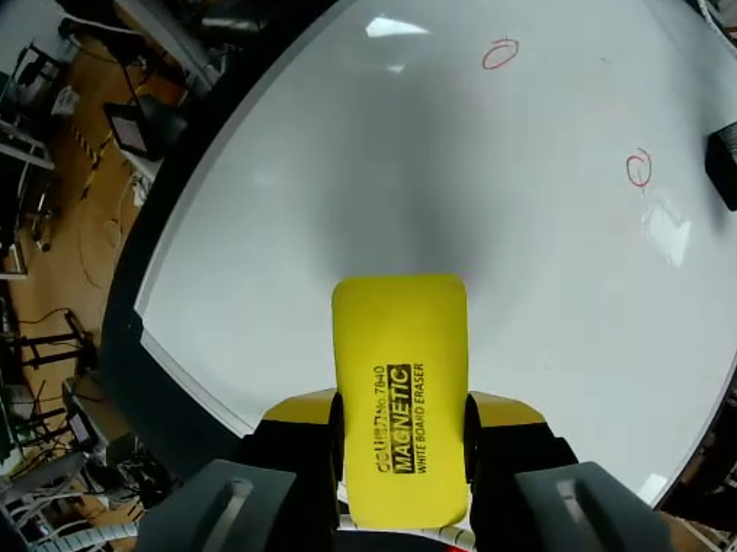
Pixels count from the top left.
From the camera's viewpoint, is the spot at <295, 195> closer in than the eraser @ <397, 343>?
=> No
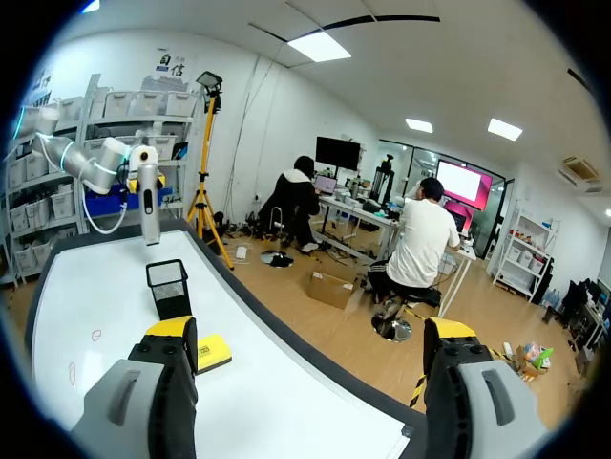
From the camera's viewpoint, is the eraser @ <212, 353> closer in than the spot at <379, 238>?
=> Yes
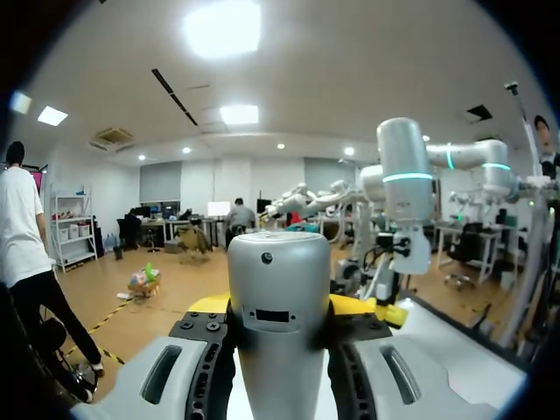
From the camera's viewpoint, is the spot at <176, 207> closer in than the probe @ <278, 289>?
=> No
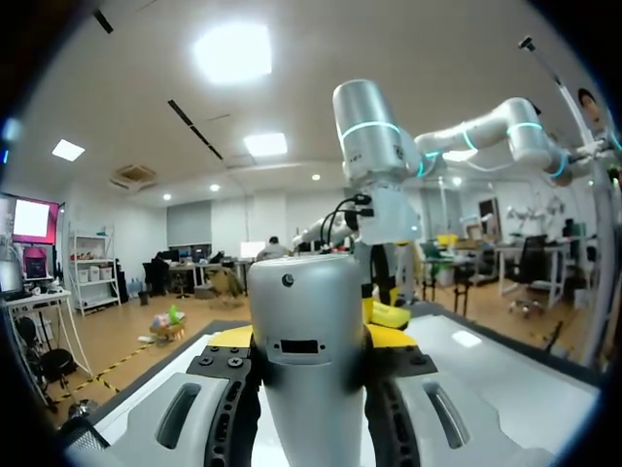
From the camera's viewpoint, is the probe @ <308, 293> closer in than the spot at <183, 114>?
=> Yes
